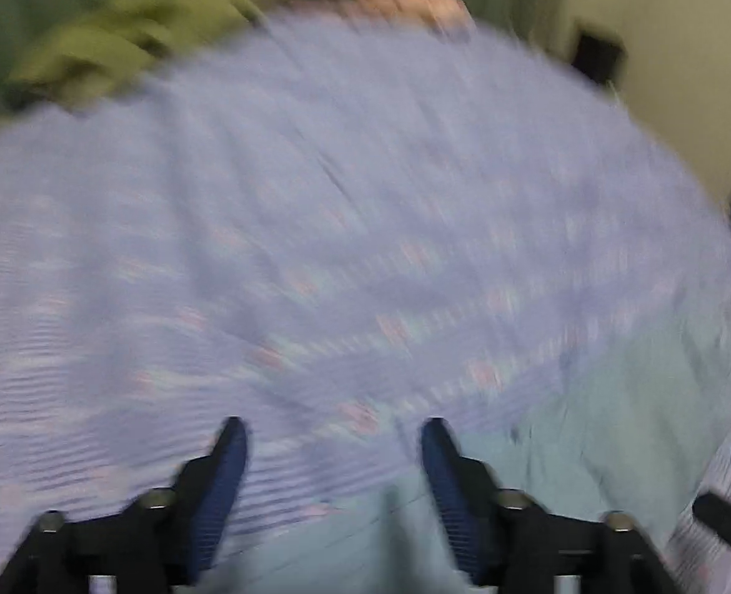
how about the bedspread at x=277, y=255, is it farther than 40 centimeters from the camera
No
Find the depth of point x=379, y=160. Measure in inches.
Around 15.0 inches
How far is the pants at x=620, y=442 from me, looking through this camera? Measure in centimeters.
Around 20.7 centimeters
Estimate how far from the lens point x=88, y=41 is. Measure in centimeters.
Around 51.3 centimeters
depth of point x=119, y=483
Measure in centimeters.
Around 18.2 centimeters
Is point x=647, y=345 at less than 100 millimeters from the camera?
No
